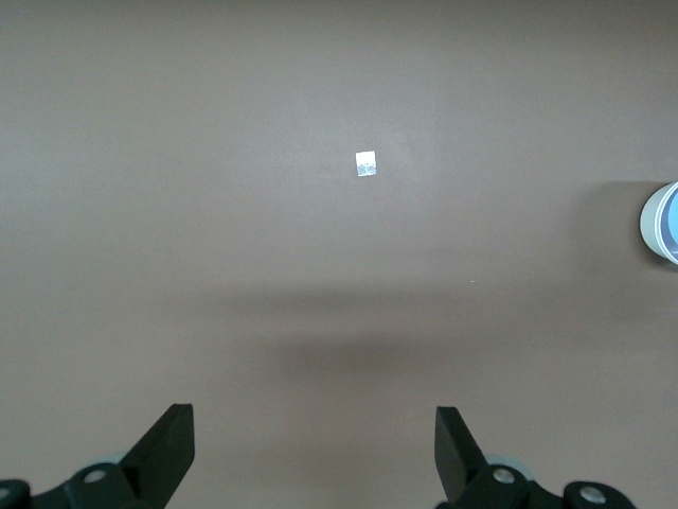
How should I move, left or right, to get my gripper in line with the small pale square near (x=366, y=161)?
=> right
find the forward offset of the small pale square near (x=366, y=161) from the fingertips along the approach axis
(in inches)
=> 15.3 inches
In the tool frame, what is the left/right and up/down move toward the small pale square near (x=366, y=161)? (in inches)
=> right 1.6 inches, up 6.1 inches
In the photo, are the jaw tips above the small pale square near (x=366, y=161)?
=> no
